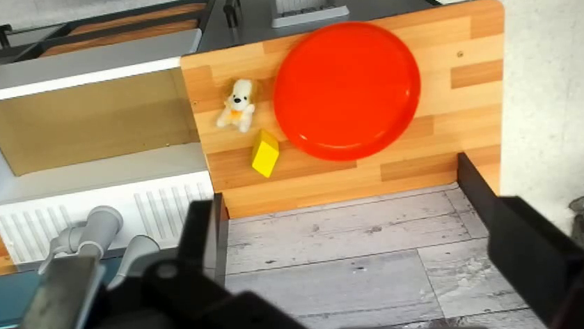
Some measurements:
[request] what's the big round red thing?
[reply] a plate
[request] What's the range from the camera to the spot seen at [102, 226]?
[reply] 73.8 centimeters
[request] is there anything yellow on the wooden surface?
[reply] Yes, there's a small yellow block on it.
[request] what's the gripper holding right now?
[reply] nothing
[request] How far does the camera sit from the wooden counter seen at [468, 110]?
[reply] 66.2 centimeters
